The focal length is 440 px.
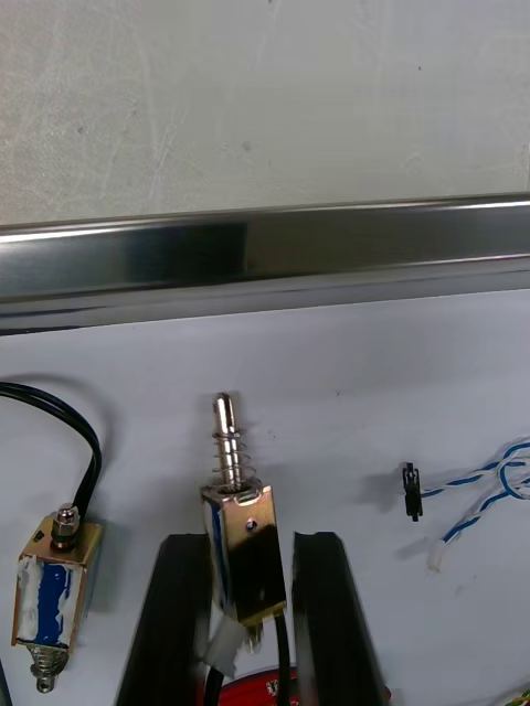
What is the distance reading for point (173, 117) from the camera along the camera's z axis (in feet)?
0.315

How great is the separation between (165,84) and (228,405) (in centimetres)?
7.6

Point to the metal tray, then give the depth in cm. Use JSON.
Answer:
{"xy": [266, 248], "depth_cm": 7.6}

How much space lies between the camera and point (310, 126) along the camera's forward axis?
10.1 cm

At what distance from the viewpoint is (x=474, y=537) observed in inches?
5.40

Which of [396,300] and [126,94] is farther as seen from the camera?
[396,300]

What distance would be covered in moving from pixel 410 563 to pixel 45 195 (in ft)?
0.476

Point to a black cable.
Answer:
(93,449)

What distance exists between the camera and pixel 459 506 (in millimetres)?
133

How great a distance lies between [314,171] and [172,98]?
0.036m

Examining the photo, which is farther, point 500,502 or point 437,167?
point 500,502

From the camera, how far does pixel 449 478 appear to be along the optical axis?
13.0 cm

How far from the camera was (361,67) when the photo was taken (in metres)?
0.100

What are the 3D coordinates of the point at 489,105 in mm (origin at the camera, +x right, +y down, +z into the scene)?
(59, -59, 107)

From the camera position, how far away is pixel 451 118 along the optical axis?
10.6cm

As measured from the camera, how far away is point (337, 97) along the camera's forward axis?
0.331 ft

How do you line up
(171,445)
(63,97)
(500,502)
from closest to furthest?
(63,97) < (171,445) < (500,502)

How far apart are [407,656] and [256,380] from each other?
0.115 metres

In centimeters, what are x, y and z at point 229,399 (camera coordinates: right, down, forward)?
(-0.6, 1.5, 11.1)
